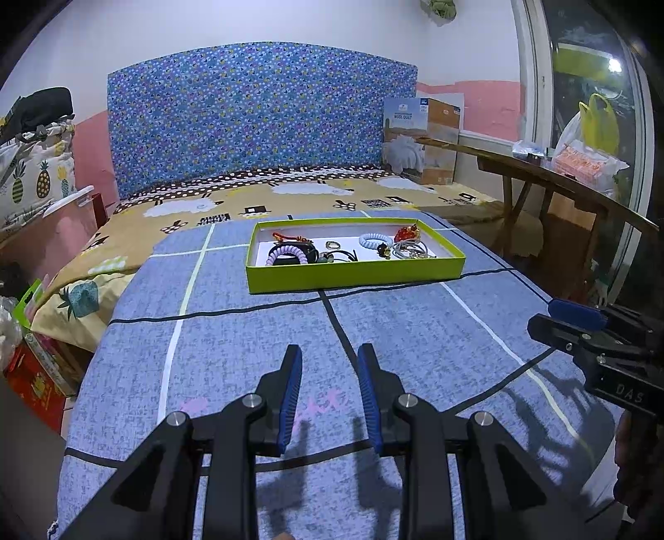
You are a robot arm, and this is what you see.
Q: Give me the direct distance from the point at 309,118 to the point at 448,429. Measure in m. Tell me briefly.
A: A string stretched from the point at 309,118 to the point at 448,429 would measure 1.575 metres.
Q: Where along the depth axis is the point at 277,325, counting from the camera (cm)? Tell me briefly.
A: Seen from the camera, the point at 277,325 lies at a depth of 23.7 centimetres.
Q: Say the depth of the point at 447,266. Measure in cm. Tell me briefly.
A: From the lens, the point at 447,266 is about 30.4 centimetres away.
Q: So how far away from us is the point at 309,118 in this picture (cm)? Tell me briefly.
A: Along the camera's viewing axis, the point at 309,118 is 125.9 centimetres out.
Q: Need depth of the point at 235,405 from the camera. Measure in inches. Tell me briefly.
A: Relative to the camera, the point at 235,405 sits at a depth of 2.9 inches.
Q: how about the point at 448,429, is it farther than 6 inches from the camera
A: no
